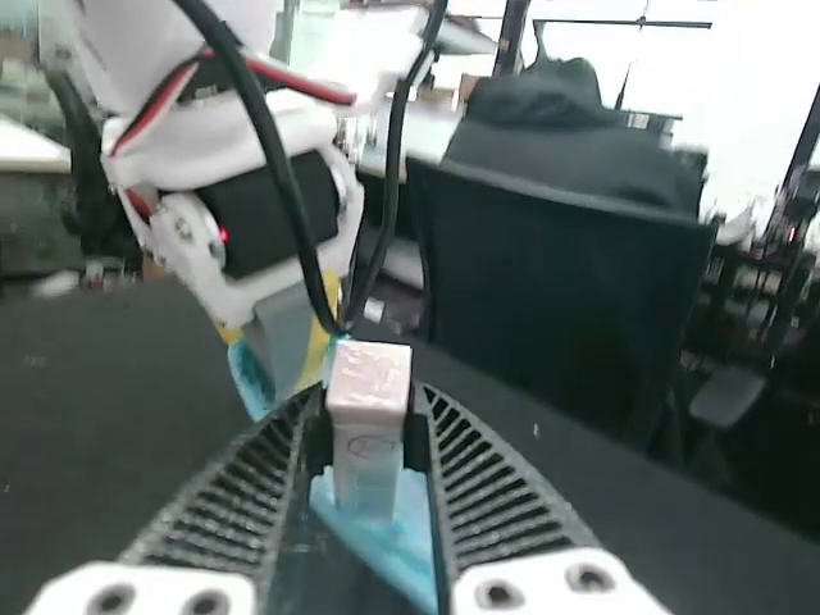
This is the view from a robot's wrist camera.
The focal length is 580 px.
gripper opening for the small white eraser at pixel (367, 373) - 15 millimeters
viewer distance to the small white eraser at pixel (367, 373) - 126 millimeters
